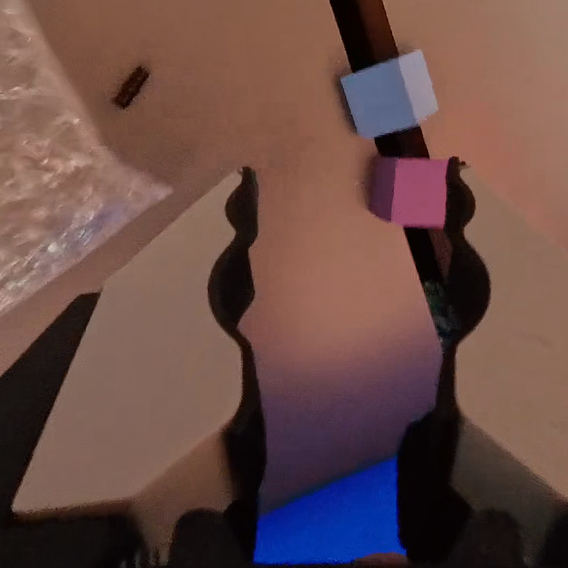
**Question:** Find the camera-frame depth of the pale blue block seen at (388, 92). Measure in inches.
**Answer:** 7.7 in

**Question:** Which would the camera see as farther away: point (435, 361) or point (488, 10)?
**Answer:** point (435, 361)

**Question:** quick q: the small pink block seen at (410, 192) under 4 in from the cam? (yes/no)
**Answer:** no

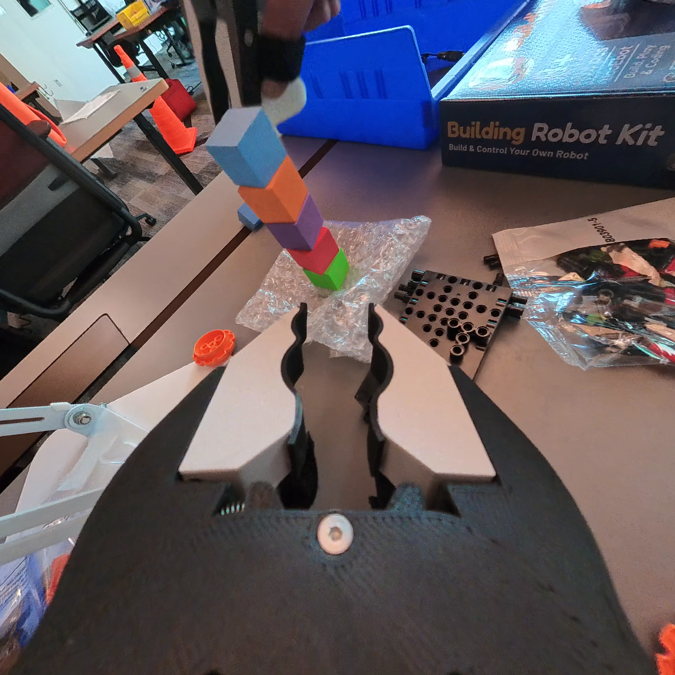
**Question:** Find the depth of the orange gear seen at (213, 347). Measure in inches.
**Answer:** 9.7 in

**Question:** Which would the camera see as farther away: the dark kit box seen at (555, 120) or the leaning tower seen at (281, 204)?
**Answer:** the dark kit box

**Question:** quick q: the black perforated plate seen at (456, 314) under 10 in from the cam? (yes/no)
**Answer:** yes

